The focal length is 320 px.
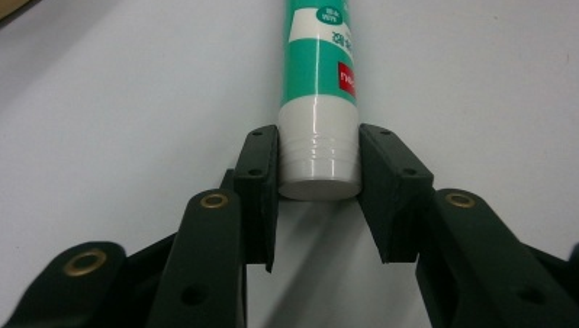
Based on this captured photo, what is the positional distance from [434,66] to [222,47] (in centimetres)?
8.5

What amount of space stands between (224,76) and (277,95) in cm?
2.3

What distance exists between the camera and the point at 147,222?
106 mm

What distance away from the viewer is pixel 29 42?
137 mm

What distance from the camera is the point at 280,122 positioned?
3.80 inches

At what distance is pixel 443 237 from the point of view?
0.205 ft

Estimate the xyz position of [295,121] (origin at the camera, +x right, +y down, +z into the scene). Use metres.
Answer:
(0.002, -0.013, 0.093)

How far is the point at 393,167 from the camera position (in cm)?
7.3

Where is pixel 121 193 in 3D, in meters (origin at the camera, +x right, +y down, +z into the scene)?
(-0.058, 0.010, 0.110)

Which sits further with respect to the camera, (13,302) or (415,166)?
(13,302)

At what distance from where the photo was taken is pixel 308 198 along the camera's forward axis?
103 mm

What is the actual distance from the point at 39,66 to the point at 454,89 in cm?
16.7

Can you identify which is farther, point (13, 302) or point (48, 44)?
point (48, 44)

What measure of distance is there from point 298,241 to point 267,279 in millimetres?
15

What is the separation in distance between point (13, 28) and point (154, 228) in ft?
0.38

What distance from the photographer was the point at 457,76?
4.67 inches

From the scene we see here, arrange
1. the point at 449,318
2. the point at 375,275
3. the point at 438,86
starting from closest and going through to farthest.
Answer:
the point at 449,318 → the point at 375,275 → the point at 438,86

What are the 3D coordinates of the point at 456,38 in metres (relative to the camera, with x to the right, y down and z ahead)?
(0.067, -0.051, 0.125)

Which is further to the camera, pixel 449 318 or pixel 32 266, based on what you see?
pixel 32 266

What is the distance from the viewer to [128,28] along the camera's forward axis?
137 millimetres

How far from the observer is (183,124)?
0.388ft

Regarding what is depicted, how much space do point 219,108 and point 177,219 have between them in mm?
44

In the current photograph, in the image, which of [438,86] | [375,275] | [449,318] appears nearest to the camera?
[449,318]
